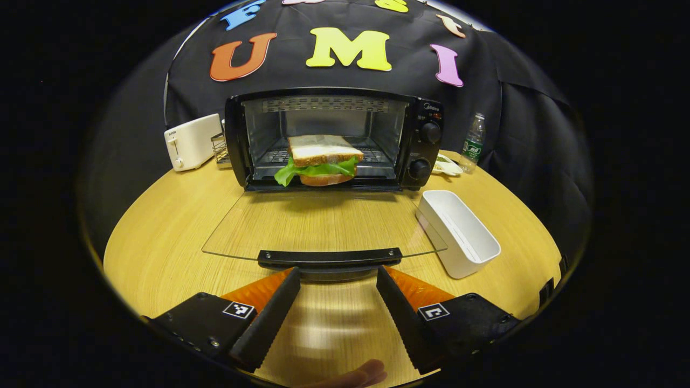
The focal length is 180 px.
Locate a sandwich with one point. It may not be in the frame, in which case answer 'none'. -> (320, 159)
what is distance of the open oven to the camera
[millimetres]
It may not be in the frame, in which case answer 'none'. -> Roughly 229 millimeters.
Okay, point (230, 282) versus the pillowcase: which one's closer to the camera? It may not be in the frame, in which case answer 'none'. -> none
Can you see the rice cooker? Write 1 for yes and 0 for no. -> 0
